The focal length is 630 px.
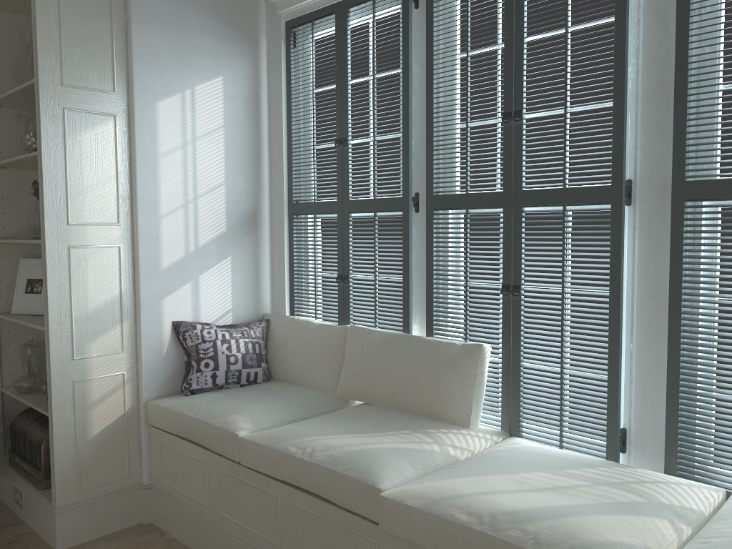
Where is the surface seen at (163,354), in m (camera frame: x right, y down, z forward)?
(-1.00, 0.39, 3.14)

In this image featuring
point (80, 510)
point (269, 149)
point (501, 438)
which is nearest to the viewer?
point (501, 438)

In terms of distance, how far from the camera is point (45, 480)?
119 inches

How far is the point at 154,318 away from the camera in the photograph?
309 centimetres

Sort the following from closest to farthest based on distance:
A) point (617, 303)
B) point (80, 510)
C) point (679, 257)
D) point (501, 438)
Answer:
1. point (679, 257)
2. point (617, 303)
3. point (501, 438)
4. point (80, 510)

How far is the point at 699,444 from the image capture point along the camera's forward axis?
2.04 m

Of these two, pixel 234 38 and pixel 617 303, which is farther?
pixel 234 38

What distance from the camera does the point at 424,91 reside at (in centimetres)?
281

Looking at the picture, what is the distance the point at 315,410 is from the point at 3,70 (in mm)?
2516

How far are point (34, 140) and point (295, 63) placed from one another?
1357 mm

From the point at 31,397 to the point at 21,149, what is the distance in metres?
1.37

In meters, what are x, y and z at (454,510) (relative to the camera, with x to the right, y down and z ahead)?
(0.25, 0.68, 1.82)

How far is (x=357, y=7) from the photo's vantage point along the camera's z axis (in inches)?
122

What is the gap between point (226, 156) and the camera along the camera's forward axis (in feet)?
11.0

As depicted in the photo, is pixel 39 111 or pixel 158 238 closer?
pixel 39 111

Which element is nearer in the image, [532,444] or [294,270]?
[532,444]

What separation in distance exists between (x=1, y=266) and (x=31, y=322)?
0.57 meters

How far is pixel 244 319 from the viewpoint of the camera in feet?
11.4

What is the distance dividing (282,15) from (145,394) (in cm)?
211

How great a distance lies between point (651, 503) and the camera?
180cm

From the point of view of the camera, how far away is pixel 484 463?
7.05 feet

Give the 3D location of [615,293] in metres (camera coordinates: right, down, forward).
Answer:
(0.87, 0.07, 2.20)

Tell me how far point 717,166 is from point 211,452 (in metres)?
2.21
